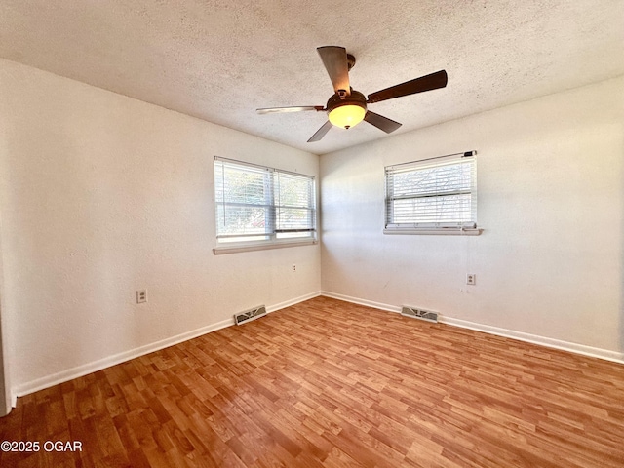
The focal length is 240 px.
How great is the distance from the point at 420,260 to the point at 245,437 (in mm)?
2641

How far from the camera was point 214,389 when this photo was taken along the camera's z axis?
1770 millimetres

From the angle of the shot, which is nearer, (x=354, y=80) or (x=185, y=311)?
(x=354, y=80)

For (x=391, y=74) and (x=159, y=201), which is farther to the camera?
(x=159, y=201)

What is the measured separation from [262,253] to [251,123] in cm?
167

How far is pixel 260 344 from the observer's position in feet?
8.02

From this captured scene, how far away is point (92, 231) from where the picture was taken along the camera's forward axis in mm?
2033

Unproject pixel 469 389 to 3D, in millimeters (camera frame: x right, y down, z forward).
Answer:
(1139, 1125, 1727)

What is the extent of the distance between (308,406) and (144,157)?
2575 mm

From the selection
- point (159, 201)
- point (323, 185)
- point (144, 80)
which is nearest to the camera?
point (144, 80)

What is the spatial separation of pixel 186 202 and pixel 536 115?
3.68 m

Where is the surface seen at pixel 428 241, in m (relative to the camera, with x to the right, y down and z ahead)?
(1.49, 0.09, 3.05)

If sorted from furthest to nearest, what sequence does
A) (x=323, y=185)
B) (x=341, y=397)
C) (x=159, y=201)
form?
(x=323, y=185) → (x=159, y=201) → (x=341, y=397)

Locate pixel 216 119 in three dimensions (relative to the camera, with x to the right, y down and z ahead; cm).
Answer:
(-108, -130, 271)

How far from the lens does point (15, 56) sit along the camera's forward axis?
166 centimetres

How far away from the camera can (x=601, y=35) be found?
61.3 inches

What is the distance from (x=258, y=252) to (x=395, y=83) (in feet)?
8.04

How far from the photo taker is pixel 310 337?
2.58 m

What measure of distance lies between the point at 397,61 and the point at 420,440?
2.48 meters

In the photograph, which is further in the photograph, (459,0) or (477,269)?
(477,269)

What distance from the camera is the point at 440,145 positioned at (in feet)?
9.57

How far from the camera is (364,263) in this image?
144 inches

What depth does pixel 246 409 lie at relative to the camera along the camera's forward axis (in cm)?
157
